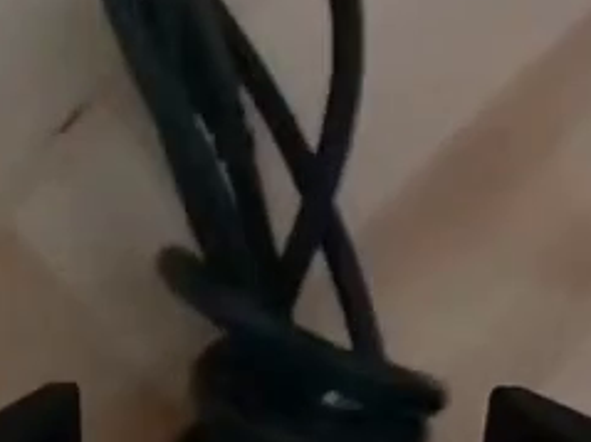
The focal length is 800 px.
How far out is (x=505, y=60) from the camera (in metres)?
0.171

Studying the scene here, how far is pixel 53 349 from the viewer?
0.416 ft

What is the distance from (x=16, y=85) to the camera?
0.424 ft

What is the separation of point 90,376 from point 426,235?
0.070 metres

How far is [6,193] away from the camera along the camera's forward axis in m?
0.127

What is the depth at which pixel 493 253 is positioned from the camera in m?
0.166

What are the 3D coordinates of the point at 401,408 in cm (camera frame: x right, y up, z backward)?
(1.6, -2.8, -12.0)

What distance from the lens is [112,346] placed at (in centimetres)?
13.1

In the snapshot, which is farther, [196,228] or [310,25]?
[310,25]

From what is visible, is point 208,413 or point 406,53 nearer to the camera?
point 208,413

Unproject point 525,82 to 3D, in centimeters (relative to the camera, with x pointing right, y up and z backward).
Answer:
(4.7, 2.8, -17.3)

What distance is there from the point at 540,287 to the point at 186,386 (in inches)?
3.09

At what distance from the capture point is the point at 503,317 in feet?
0.543

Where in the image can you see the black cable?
(275, 371)

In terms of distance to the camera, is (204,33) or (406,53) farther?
(406,53)

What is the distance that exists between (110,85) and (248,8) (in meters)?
0.028

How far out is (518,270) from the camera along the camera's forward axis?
168mm
